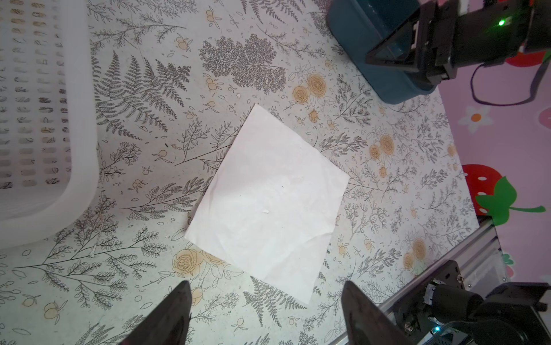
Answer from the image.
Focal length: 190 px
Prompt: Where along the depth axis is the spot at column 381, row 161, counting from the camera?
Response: The estimated depth of the spot at column 381, row 161 from the camera is 37.0 centimeters.

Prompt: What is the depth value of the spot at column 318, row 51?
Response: The spot at column 318, row 51 sits 34.4 centimeters from the camera.

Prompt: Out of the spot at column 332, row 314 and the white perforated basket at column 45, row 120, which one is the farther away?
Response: Of the two, the spot at column 332, row 314 and the white perforated basket at column 45, row 120, the farther is the spot at column 332, row 314.

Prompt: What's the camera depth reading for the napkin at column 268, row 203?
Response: In camera coordinates, the napkin at column 268, row 203 has a depth of 27.1 centimeters.

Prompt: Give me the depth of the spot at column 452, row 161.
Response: In camera coordinates, the spot at column 452, row 161 has a depth of 46.2 centimeters.

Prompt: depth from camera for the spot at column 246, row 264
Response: The depth of the spot at column 246, row 264 is 25.0 centimeters.

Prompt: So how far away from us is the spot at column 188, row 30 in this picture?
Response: The spot at column 188, row 30 is at a depth of 26.1 centimeters.

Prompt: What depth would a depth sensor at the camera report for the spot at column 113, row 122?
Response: Measured from the camera, the spot at column 113, row 122 is 21.7 centimeters away.

